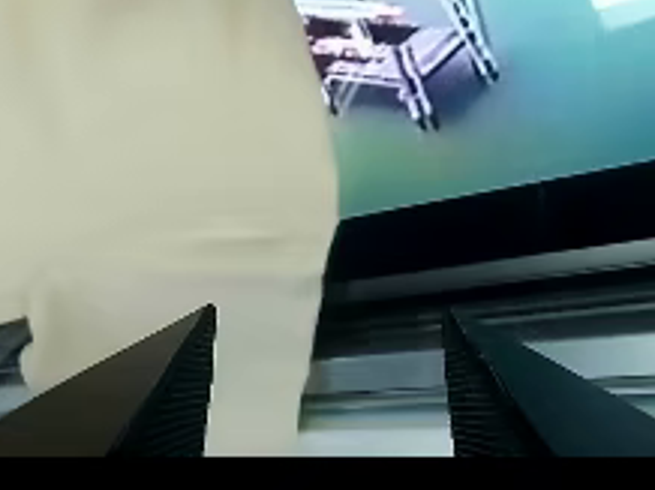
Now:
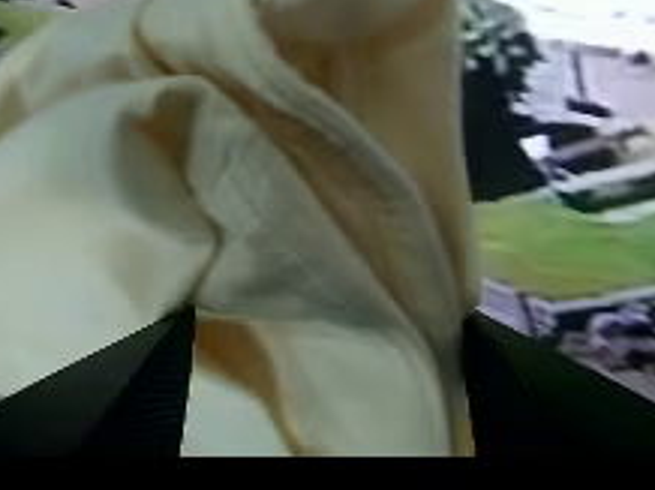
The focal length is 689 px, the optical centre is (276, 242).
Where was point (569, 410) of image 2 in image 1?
on the gripper
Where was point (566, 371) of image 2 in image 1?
on the gripper
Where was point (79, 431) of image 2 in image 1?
on the gripper
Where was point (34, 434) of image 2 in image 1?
on the gripper
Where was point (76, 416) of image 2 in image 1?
on the gripper
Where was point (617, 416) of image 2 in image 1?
on the gripper
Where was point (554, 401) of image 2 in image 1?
on the gripper
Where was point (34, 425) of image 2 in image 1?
on the gripper
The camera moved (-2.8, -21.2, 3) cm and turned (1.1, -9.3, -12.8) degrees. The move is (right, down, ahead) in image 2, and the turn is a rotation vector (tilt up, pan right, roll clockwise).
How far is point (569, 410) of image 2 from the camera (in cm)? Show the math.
Same point in image 1: it moves with the camera, so can't triangulate
Estimated depth ≈ 12.5 cm
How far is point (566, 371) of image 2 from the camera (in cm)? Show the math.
Same point in image 1: it moves with the camera, so can't triangulate
Estimated depth ≈ 13.4 cm
